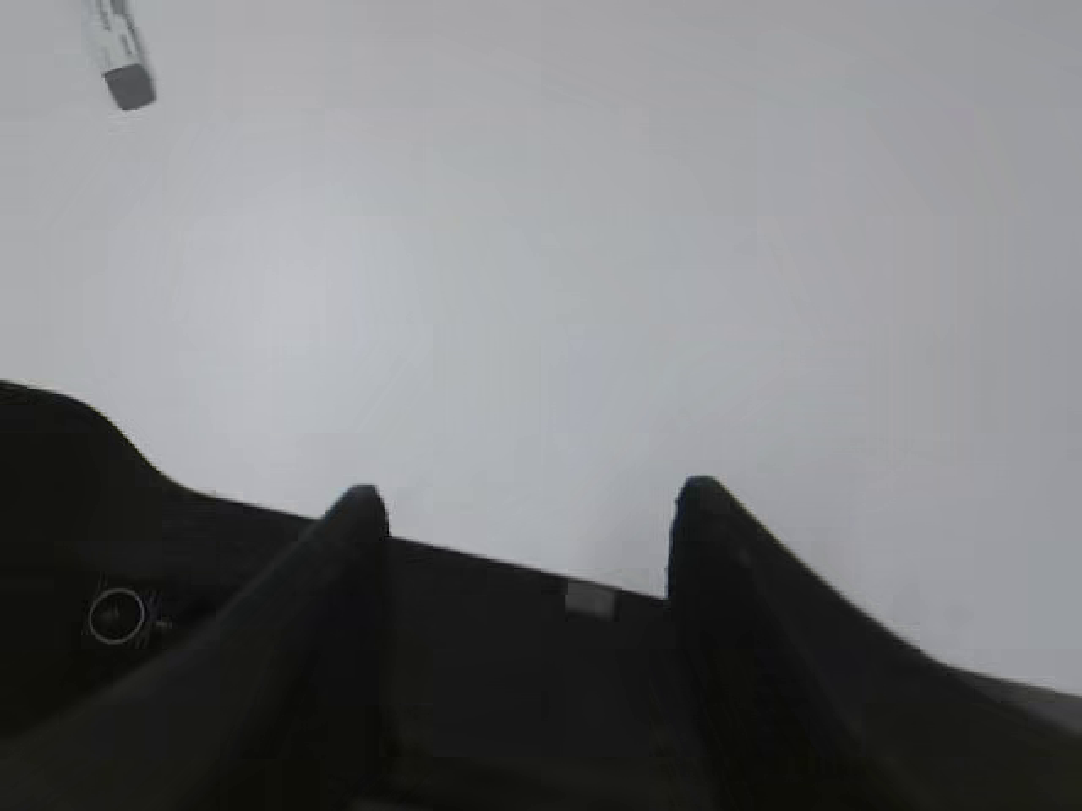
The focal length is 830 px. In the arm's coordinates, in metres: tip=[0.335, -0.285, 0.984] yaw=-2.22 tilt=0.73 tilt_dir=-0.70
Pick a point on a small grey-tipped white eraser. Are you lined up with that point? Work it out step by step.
Small grey-tipped white eraser: pixel (119, 51)
Where the gripper would land if lowered vertically: (503, 602)
Gap right in the picture ≈ -0.149 m
Gap up in the picture ≈ 0.207 m
Picture right, in the arm's axes = (cos(yaw), sin(yaw)) = (cos(-2.22), sin(-2.22)) = (-0.605, -0.797)
Picture up, in the arm's axes = (-sin(yaw), cos(yaw)) = (0.797, -0.605)
Move = gap right * picture right + gap up * picture up = -0.149 * (-0.605, -0.797) + 0.207 * (0.797, -0.605) = (0.255, -0.006) m
Goal = tip + move = (0.335, -0.285) + (0.255, -0.006) = (0.590, -0.291) m
Distance to move = sqrt(0.255^2 + (-0.006)^2) = 0.255 m
Lined up (within 0.02 m)? 0.255 >= 0.02, so no
